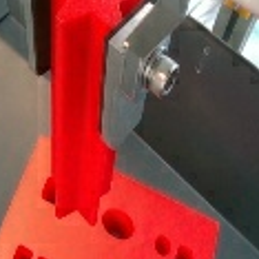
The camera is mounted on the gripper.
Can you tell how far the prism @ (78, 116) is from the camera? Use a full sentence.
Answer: The camera's distance to the prism @ (78, 116) comes out to 0.150m.
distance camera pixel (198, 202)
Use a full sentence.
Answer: The estimated depth of pixel (198, 202) from the camera is 0.484m.
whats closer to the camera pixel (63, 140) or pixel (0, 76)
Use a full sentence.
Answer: The nearer to the camera, of pixel (63, 140) and pixel (0, 76), is pixel (63, 140).
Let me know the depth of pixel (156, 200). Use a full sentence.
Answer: The camera is separated from pixel (156, 200) by 0.419m.
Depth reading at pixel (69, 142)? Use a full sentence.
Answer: The z-distance from the camera to pixel (69, 142) is 0.157m.
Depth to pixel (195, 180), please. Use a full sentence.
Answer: The estimated depth of pixel (195, 180) from the camera is 0.484m.
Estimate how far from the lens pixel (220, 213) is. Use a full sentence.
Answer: Seen from the camera, pixel (220, 213) lies at a depth of 0.480m.
